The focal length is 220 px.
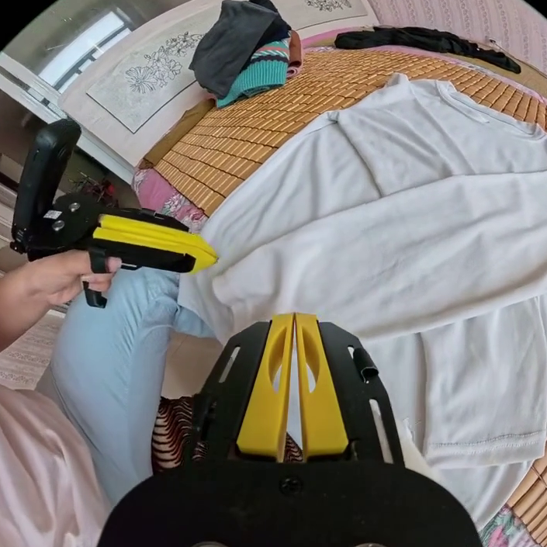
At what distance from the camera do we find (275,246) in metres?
0.203

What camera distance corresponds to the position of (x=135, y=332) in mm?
259

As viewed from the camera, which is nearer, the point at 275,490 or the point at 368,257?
the point at 275,490

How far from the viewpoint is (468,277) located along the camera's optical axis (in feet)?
0.403

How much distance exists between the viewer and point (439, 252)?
0.141m

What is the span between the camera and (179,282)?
0.305 m

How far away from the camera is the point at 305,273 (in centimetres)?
17.9

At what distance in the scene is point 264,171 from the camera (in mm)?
271

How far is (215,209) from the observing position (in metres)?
0.280

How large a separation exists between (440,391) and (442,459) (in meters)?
0.050

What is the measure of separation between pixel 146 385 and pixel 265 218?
265mm

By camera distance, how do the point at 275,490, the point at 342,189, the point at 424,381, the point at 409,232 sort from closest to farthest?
1. the point at 275,490
2. the point at 424,381
3. the point at 409,232
4. the point at 342,189

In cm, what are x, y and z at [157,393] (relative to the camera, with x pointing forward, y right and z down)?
(25.8, -17.6, 16.6)

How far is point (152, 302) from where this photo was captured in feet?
0.964

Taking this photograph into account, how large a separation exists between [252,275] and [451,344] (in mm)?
174

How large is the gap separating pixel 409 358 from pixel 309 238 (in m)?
0.129

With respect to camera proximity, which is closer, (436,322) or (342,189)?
(436,322)

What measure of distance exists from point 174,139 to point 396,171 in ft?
2.085

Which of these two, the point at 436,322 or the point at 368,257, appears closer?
the point at 436,322

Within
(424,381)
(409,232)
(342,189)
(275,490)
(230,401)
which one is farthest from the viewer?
(342,189)

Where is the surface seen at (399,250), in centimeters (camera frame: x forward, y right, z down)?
(15.5, 10.0, -2.1)

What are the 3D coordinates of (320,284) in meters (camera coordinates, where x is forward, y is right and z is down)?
(0.169, 0.038, 0.008)

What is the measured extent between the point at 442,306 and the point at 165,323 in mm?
349
